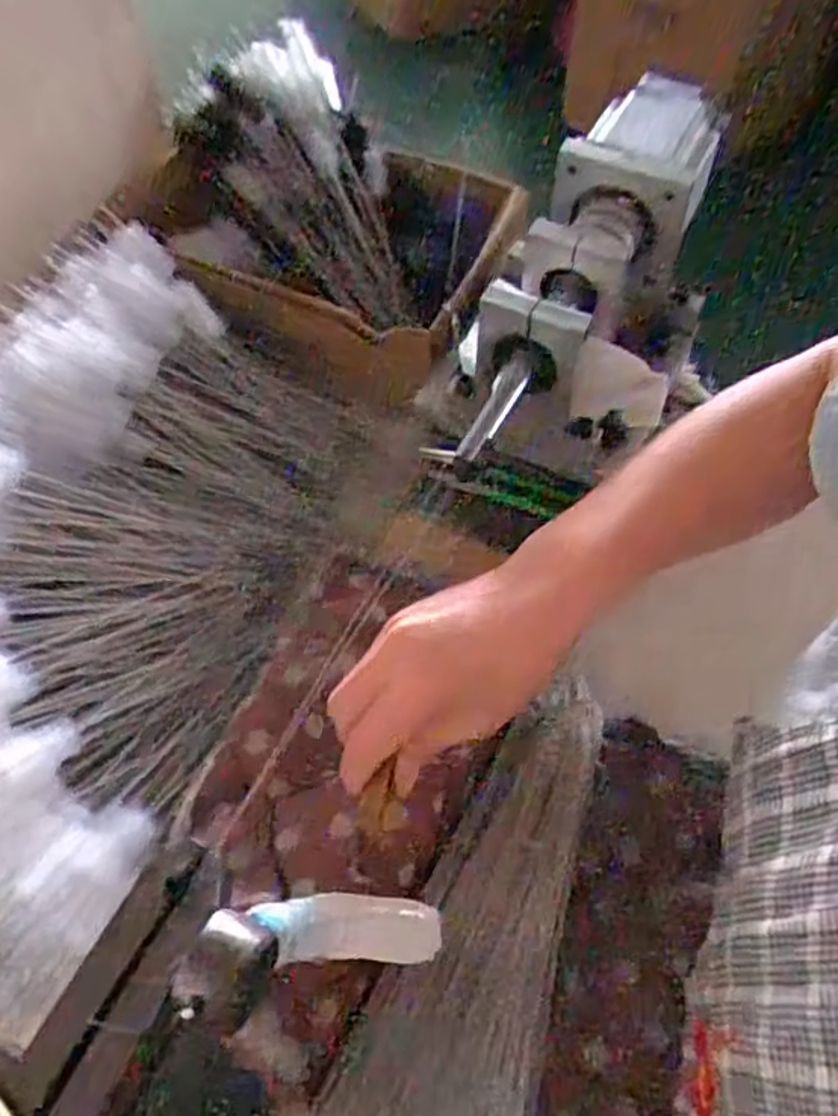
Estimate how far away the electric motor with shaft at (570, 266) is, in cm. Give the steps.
Edge pixels: (685, 81), (462, 470)
Real size: about 28.1 cm
Size in the image = sqrt((685 - 462)^2 + (470 - 81)^2) = 448 px
Focal length: about 880 px
Depth = focal length * real size / size in the image = 880 * 28.1 / 448 = 55.2 cm
